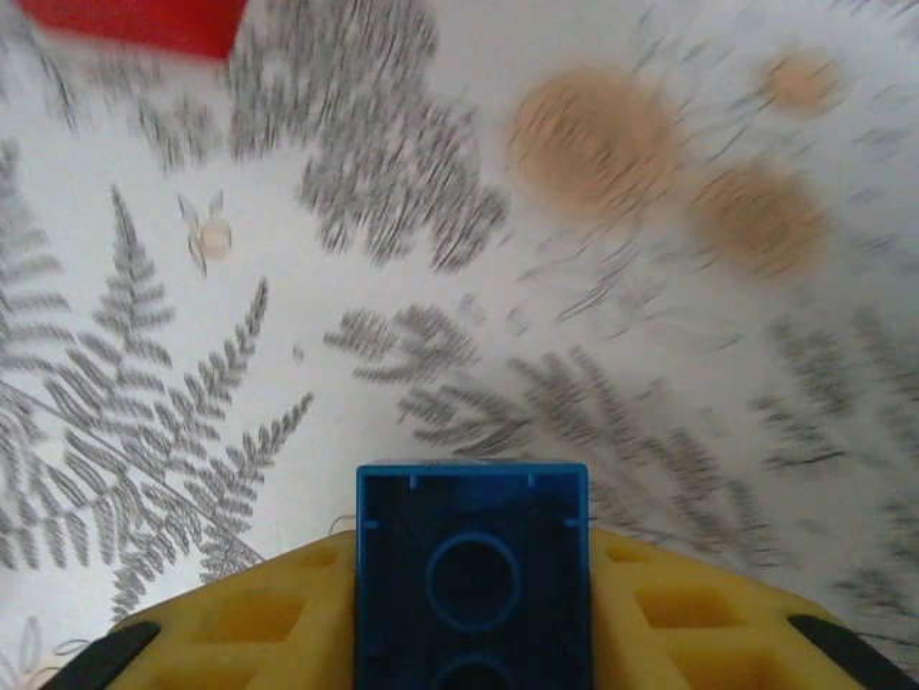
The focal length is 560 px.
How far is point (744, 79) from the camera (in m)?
0.137
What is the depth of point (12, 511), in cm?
11.8
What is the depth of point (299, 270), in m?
0.128
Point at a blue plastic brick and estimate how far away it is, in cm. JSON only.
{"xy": [474, 574], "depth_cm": 7.8}
